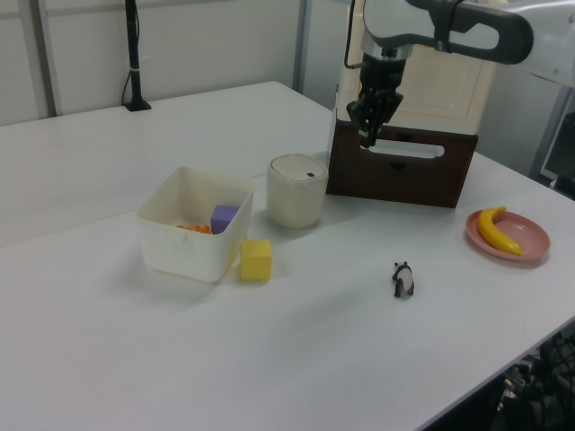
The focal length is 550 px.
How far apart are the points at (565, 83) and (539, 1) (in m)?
0.10
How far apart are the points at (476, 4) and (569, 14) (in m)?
0.11
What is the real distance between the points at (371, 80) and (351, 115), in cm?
7.3
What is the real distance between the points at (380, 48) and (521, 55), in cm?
28.9
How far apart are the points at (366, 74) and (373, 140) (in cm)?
14.2
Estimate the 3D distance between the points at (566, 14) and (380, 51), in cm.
32.6
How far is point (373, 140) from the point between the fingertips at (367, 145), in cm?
1.4
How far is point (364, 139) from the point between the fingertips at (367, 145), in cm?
2.7
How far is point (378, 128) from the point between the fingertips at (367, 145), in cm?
3.9
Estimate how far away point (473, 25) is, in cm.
67.3
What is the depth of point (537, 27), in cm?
63.6
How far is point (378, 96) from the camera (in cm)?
97.6
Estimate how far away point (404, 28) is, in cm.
74.2
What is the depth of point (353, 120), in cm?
99.7
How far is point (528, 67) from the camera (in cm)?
66.6
